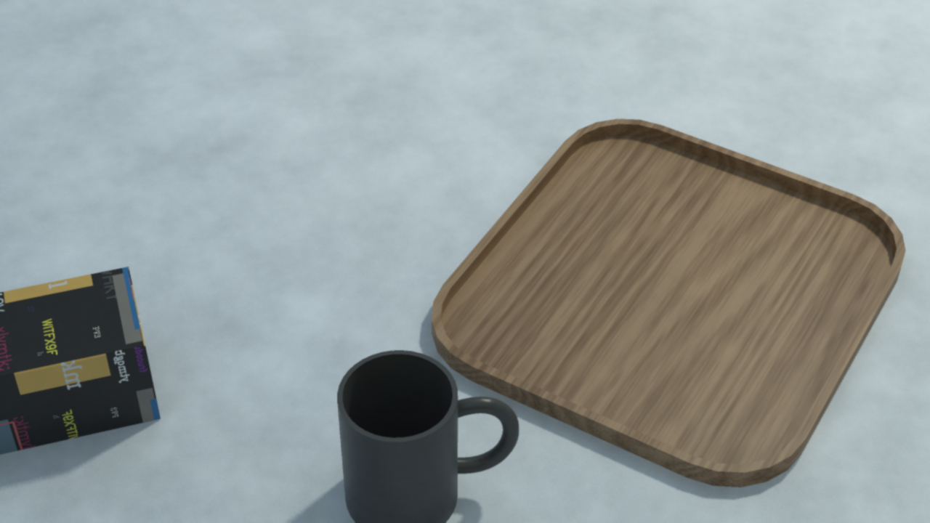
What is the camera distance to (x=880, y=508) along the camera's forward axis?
93.3 cm

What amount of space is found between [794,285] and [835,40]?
0.974 ft

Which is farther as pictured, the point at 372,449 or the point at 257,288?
the point at 257,288

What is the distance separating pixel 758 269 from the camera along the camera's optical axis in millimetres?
1074

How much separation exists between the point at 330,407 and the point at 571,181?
0.888 feet

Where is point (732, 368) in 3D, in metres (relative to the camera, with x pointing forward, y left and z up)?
(1.008, -0.175, -0.070)

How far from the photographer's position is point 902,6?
1304 millimetres

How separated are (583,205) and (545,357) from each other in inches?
6.00

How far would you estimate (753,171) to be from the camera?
1.140 metres

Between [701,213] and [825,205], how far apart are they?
92 mm

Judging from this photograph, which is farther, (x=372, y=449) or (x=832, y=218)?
(x=832, y=218)

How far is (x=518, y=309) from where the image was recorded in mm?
1046

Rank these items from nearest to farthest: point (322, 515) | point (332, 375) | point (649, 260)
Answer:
point (322, 515), point (332, 375), point (649, 260)

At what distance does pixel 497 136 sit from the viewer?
3.873ft

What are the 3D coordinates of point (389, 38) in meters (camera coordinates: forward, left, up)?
(1.270, 0.062, 0.183)

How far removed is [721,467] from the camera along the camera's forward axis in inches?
36.84

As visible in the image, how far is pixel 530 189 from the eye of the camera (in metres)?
1.115

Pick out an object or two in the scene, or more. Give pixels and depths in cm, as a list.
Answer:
- tray (672, 299): 105.3 cm
